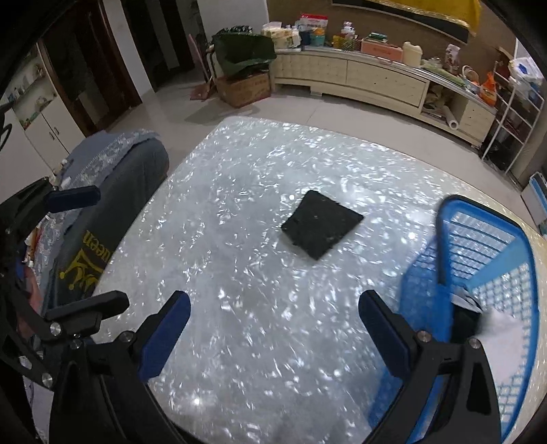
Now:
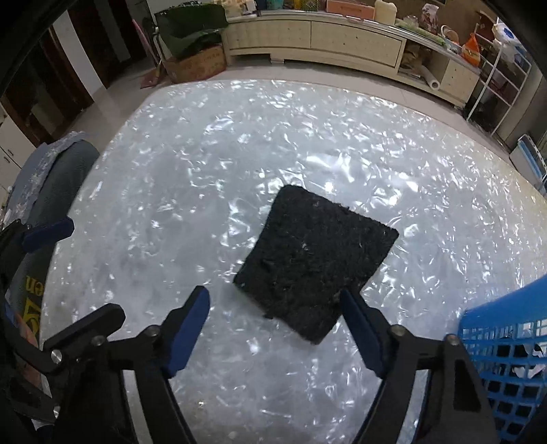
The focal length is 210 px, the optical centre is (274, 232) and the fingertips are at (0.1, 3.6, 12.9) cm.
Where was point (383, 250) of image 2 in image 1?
[354, 223]
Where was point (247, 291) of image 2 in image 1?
[286, 232]
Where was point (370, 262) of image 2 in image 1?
[346, 227]
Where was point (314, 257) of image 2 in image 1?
[319, 221]
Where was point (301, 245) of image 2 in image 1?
[314, 216]
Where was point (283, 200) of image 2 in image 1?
[308, 196]
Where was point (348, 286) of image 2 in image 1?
[335, 236]
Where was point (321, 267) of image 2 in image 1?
[322, 226]
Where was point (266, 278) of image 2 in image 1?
[296, 226]
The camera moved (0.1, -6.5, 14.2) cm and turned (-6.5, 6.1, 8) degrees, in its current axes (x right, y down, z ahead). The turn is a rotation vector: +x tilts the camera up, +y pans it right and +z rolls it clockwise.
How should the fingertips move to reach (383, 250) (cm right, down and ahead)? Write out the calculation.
In image 1: (354, 223)
Lens distortion: significant, but it mostly cancels in the depth
Corrected for the turn = (354, 223) rotated by (6.5, -6.1, -8) degrees = (327, 190)
Shift in y = 190 - 250 = -60 px
Pixels from centre = 190 - 232 = -42 px
Depth = (focal length * move down - pixels from centre * move ahead) / shift = (210 * (-6.5) - (-42) * 14.2) / (-60) = (-1365 - (-596.4)) / (-60) = -768.6 / (-60) = 12.8 cm
Right of the camera ≈ 7.4 cm
Down from the camera ≈ 1.2 cm
From the fingertips = (right, down, depth) - fingertips = (7.4, 1.2, 12.8) - (0.1, 3.6, 12.9) = (7.3, -2.4, -0.1) cm
Between the fingers? no
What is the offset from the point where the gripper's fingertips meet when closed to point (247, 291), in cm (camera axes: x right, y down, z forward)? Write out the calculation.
In image 1: (286, 232)
Lens distortion: small
Corrected for the turn = (286, 232) rotated by (6.5, -6.1, -8) degrees = (262, 208)
Shift in y = 208 - 291 = -83 px
Pixels from centre = 208 - 232 = -24 px
Depth = (focal length * move down - pixels from centre * move ahead) / shift = (210 * (-6.5) - (-24) * 14.2) / (-83) = (-1365 - (-340.8)) / (-83) = -1024.2 / (-83) = 12.3 cm
Right of the camera ≈ -1.7 cm
Down from the camera ≈ 3.6 cm
From the fingertips = (right, down, depth) - fingertips = (-1.7, 3.6, 12.3) - (0.1, 3.6, 12.9) = (-1.8, 0.0, -0.6) cm
Between the fingers? yes
